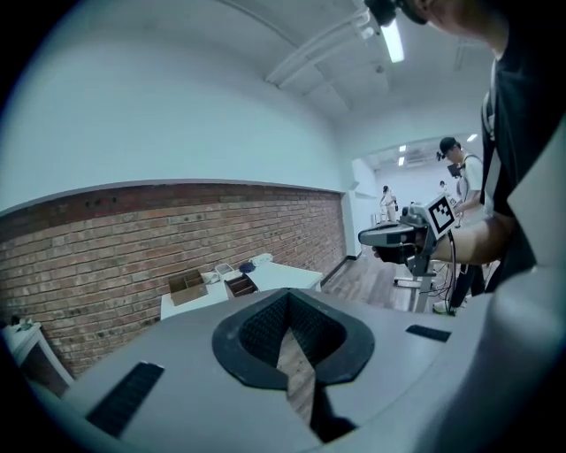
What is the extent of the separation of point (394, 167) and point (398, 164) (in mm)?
195

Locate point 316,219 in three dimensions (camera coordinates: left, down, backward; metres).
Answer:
(-0.434, -0.078, -1.810)

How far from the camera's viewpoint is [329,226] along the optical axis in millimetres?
2082

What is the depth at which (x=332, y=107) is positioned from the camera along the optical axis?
1.982 meters

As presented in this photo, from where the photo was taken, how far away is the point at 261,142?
1.045 m

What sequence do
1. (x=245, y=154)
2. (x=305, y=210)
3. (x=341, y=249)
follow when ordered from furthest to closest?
(x=341, y=249) > (x=305, y=210) > (x=245, y=154)

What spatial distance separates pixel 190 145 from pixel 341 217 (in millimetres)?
2521

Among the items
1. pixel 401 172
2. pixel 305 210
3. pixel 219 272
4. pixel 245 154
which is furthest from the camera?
pixel 401 172

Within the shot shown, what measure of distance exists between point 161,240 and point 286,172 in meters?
1.144

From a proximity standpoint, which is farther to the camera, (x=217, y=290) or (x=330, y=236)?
(x=330, y=236)

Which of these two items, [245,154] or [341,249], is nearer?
[245,154]

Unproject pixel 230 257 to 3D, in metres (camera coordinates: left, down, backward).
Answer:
(0.410, 0.238, -0.952)

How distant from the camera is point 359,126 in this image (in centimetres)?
199.2

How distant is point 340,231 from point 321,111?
233.8 centimetres

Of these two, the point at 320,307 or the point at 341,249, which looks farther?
the point at 341,249

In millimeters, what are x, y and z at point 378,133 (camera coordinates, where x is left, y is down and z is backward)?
(-1659, -1646, -1802)

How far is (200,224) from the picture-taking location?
0.813 meters

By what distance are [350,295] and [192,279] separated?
65.91 inches

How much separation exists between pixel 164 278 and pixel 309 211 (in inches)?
62.75

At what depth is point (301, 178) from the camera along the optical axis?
4.621 feet

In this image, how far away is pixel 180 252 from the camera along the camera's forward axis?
714 mm

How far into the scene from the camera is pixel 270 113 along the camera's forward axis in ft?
3.693

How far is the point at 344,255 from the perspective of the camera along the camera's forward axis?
247.9 centimetres
